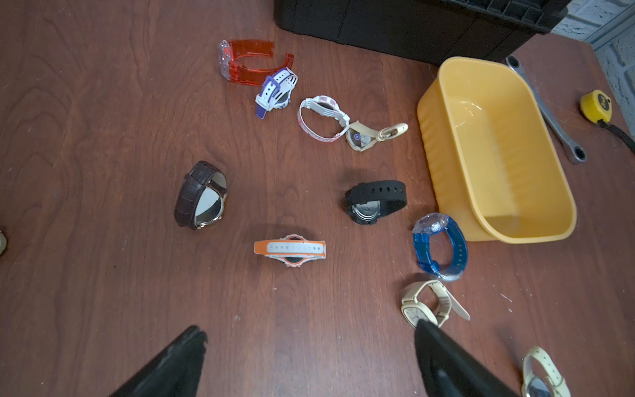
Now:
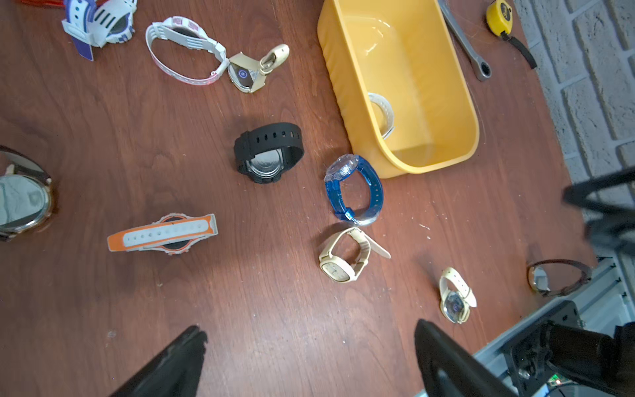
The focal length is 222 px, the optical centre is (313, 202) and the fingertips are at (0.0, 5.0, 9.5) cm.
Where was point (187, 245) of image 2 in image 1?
[300, 261]
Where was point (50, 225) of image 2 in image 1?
[217, 225]
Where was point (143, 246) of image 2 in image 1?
[273, 255]
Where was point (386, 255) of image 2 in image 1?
[465, 316]
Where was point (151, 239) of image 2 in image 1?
[281, 250]
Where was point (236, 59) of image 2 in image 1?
[354, 125]
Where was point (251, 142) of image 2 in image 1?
[366, 191]
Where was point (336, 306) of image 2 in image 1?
[411, 353]
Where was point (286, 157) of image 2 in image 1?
[382, 206]
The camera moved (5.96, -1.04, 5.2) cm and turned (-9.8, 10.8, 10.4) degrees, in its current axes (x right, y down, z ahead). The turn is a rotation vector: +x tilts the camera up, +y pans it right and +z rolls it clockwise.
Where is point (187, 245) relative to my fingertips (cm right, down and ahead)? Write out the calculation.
In image 1: (300, 261)
Lens distortion: small
Corrected for the turn = (300, 261) rotated by (9.8, -10.8, -10.4) degrees = (266, 228)
Disparity in x = 266 - 187 = 79 px
Pixels from centre = 266 - 313 = -47 px
Depth = (focal length * move right - pixels from centre * move ahead) / disparity = (222 * 5.96 - (-47) * 5.2) / 79 = (1323.12 - (-244.4)) / 79 = 1567.52 / 79 = 19.8 cm
Right of the camera ~ -11.3 cm
Down from the camera ~ 3.6 cm
From the fingertips = (right, down, depth) - fingertips = (-11.3, 3.6, 19.8) - (0.0, 5.0, 9.5) = (-11.3, -1.4, 10.3) cm
If I closed now, would that point be between the fingertips? no
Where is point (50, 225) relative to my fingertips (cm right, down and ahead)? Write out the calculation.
In image 1: (217, 225)
Lens distortion: small
Corrected for the turn = (217, 225) rotated by (9.8, -10.8, -10.4) degrees = (167, 210)
Disparity in x = 167 - 50 = 117 px
Pixels from centre = 167 - 313 = -146 px
Depth = (focal length * move right - pixels from centre * move ahead) / disparity = (222 * 5.96 - (-146) * 5.2) / 117 = (1323.12 - (-759.2)) / 117 = 2082.32 / 117 = 17.8 cm
Right of the camera ~ -21.2 cm
Down from the camera ~ 1.7 cm
From the fingertips = (right, down, depth) - fingertips = (-21.2, 1.7, 17.8) - (0.0, 5.0, 9.5) = (-21.2, -3.3, 8.3) cm
If I closed now, would that point be between the fingertips? no
